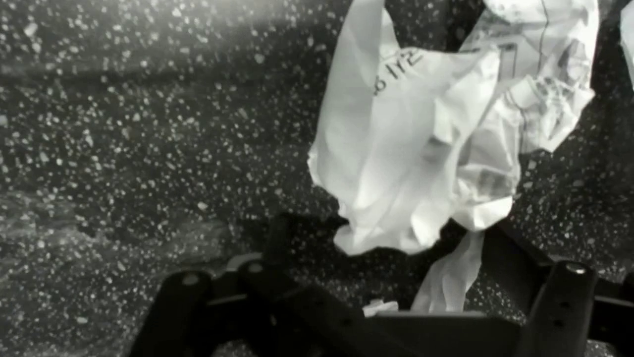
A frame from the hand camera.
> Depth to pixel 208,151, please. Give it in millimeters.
150 millimetres
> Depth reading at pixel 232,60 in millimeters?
136 millimetres
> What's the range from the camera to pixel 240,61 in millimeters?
137 millimetres
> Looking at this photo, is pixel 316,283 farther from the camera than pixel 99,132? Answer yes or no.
Yes
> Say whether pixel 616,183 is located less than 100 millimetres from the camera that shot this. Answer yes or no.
No
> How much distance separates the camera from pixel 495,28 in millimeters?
122 millimetres
